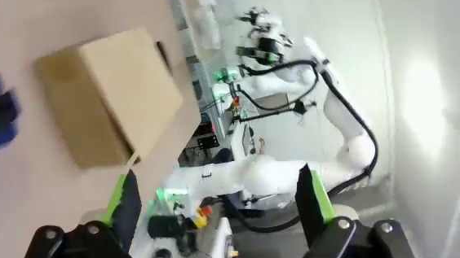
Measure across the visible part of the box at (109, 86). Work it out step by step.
True span ~ 17.2 cm
Endpoints: (91, 41), (136, 153)
Span in pixels = sqrt((136 - 91)**2 + (153 - 41)**2) = 121 px
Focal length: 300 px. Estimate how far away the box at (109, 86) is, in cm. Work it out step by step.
Depth = focal length * true span / span in pixels = 300 * 17.2 / 121 = 42.6 cm
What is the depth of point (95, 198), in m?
0.445
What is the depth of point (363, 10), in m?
3.004
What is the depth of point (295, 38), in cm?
329.9
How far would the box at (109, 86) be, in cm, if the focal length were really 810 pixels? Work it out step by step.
Depth = focal length * true span / span in pixels = 810 * 17.2 / 121 = 115.1 cm
